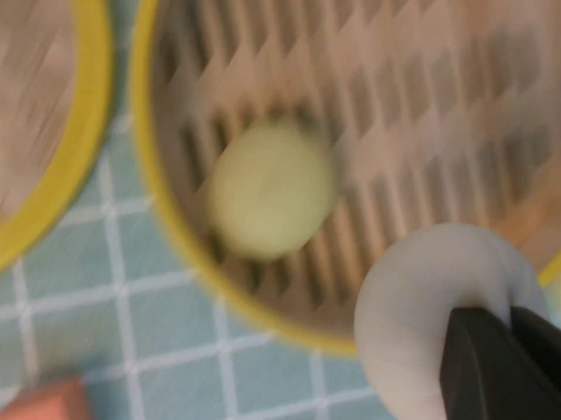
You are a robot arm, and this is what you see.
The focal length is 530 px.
How much distance separates the camera from the spot at pixel (297, 39) in metres? Answer in a sentence.
=> The scene depth at the spot at pixel (297, 39) is 0.252 meters.
Is the spot at pixel (425, 19) less than 0.1 meters away from where the picture was taken? Yes or no?
=> no
What's the z-distance of the spot at pixel (529, 97) from the camera in metres? Answer in a sentence.
=> The scene depth at the spot at pixel (529, 97) is 0.267 meters.
What's the camera depth reading for the spot at pixel (540, 216) in metres? Answer in a sentence.
=> From the lens, the spot at pixel (540, 216) is about 0.266 meters away.
What's the distance from my viewpoint to the spot at pixel (127, 20) in metres? Answer in a sentence.
=> Measured from the camera, the spot at pixel (127, 20) is 0.265 meters away.
Find the distance between the spot at pixel (348, 37) and the camera. [metres] Answer in a sentence.
=> The range from the camera to the spot at pixel (348, 37) is 0.254 meters.
Tell me the distance from the viewpoint to the spot at pixel (368, 185). [metres] Answer in a sentence.
=> From the lens, the spot at pixel (368, 185) is about 0.261 meters away.
What distance is there between the spot at pixel (127, 20) and the spot at pixel (529, 97) in metres? Answer in a sentence.
=> The distance separating the spot at pixel (127, 20) and the spot at pixel (529, 97) is roughly 0.205 meters.
